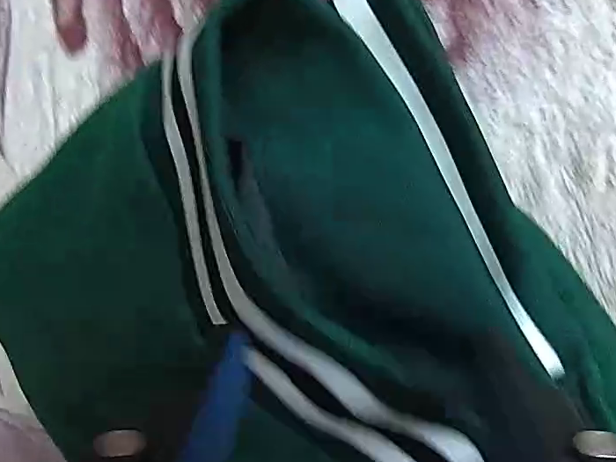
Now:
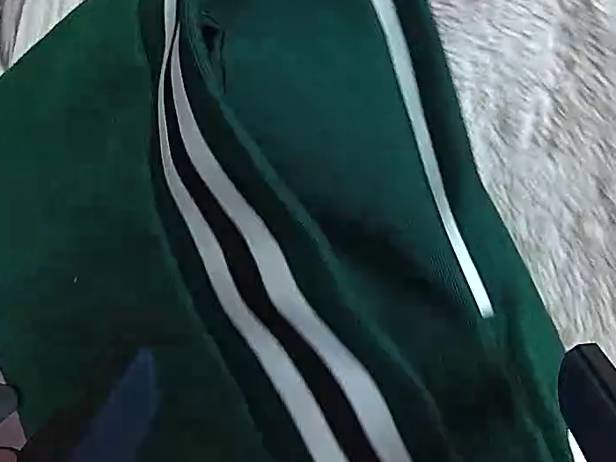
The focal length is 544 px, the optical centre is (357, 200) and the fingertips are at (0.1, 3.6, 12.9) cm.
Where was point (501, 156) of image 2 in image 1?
[578, 202]
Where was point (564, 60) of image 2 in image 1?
out of view
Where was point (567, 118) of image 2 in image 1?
out of view
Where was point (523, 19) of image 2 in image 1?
[585, 65]
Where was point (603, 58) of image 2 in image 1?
out of view
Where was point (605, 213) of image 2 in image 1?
out of view
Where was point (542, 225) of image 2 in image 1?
out of view
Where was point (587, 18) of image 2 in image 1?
out of view
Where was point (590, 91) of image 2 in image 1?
out of view
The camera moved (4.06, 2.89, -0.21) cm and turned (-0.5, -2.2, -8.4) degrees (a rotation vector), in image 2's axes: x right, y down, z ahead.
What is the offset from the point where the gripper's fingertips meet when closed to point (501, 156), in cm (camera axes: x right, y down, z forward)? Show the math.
In image 1: (578, 202)
Lens distortion: too large to triangulate
Estimated depth ≈ 20.5 cm
Right of the camera ≈ 5.6 cm
Down from the camera ≈ -1.7 cm
From the fingertips = (right, down, depth) - fingertips = (5.6, -1.7, 20.5) - (0.1, 3.6, 12.9) = (5.5, -5.3, 7.6) cm
Between the fingers? no
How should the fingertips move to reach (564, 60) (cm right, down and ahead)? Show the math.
In image 1: out of view, so can't triangulate
Estimated depth ≈ 19.0 cm
Right of the camera ≈ 7.8 cm
Down from the camera ≈ -5.3 cm
From the fingertips = (right, down, depth) - fingertips = (7.8, -5.3, 19.0) - (0.1, 3.6, 12.9) = (7.7, -8.9, 6.1) cm
Between the fingers? no
